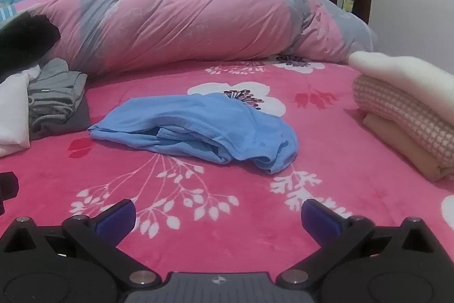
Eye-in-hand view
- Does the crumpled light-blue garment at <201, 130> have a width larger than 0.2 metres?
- No.
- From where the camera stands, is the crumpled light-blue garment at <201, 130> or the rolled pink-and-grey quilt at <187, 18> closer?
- The crumpled light-blue garment.
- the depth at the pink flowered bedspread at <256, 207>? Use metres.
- 0.303 metres.
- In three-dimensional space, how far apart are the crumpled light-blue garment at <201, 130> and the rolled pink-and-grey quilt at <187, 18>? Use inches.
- 16.2 inches.
